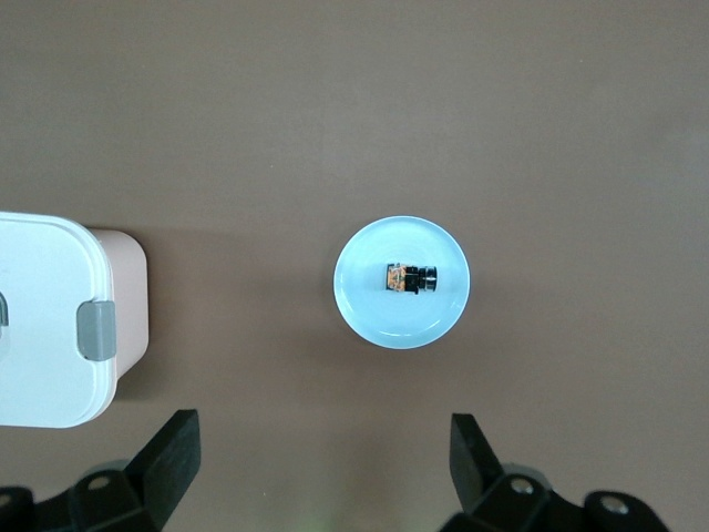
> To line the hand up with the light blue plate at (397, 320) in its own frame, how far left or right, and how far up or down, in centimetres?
right 7.1cm and down 6.6cm
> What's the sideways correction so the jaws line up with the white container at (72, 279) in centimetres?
left 28.8cm
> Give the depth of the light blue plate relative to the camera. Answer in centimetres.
60.6cm
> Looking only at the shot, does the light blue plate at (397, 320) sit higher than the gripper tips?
yes
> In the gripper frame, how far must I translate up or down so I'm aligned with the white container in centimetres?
up 1.3cm
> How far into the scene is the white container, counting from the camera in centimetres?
45.1cm
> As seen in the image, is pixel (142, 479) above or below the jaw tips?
below
